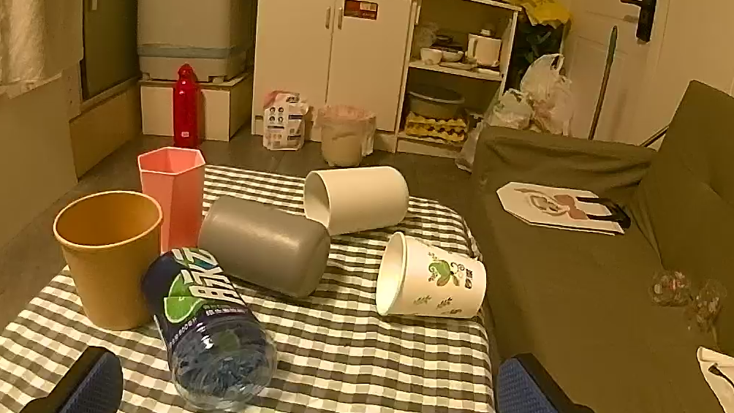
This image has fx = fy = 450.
[request] If the blue plastic bottle at (221, 352) were knocked straight sideways toward the closer of the photo's left and right edges, which edge would it head for, right or left?
[reply] Left.
[request] Suppose I rotate this shot 90° clockwise to make it portrait. Will the brown paper cup at (127, 224) sit lower or higher in the frame than the white cup at (420, 280)?
[reply] Higher.
[request] To shift a digital zoom from framing the white cup at (420, 280) to framing the brown paper cup at (127, 224), which horizontal direction must the view pan in the image, right or left?
[reply] Left.
[request] Scrolling through this picture from its upper end, which of the white cup at (420, 280) or the blue plastic bottle at (221, 352) do you come across first?
[reply] The white cup.
